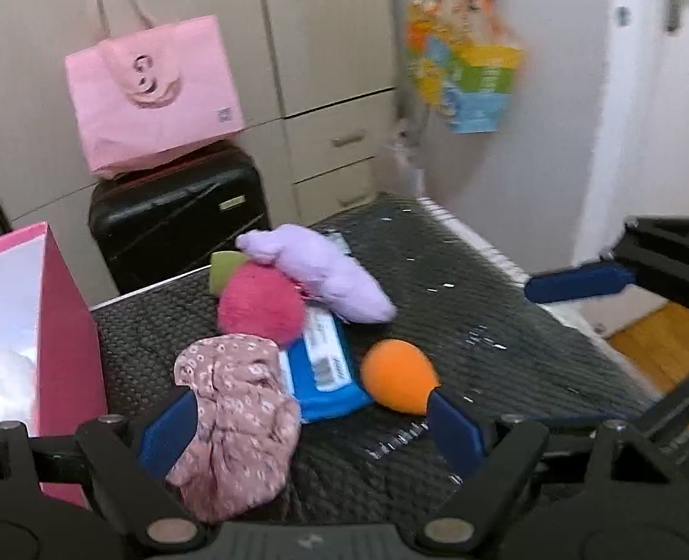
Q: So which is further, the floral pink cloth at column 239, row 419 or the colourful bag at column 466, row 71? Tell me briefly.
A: The colourful bag, it's more distant.
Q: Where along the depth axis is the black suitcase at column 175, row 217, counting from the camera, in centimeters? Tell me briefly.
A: It's 84.3 cm away.
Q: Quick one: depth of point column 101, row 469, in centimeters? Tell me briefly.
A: 7.4 cm or so.
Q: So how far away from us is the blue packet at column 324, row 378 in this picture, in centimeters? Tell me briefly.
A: Roughly 29.1 cm.
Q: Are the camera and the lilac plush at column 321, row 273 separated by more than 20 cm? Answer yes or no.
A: Yes
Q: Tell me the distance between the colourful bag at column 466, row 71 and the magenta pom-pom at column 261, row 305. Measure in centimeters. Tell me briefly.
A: About 69.2 cm apart.
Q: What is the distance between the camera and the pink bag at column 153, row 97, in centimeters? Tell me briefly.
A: About 79.5 cm.
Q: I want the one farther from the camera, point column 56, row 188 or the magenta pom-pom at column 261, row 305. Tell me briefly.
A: I'd go with point column 56, row 188.
